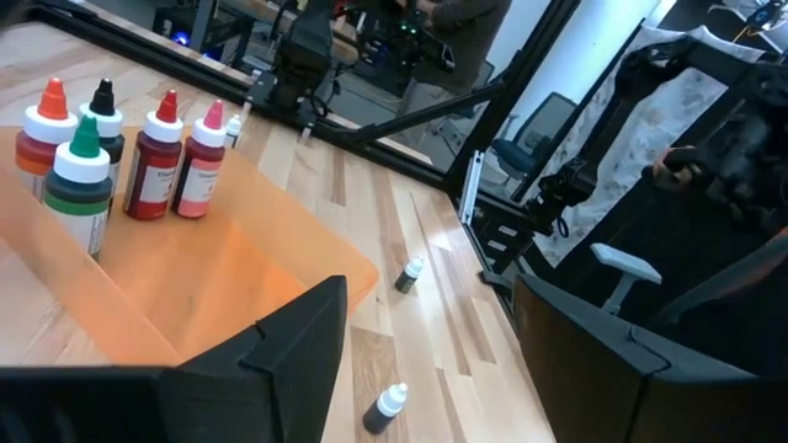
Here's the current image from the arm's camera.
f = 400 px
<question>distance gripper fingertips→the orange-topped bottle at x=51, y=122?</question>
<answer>0.299 m.</answer>
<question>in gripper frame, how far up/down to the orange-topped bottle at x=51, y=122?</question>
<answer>Up by 0.030 m.</answer>
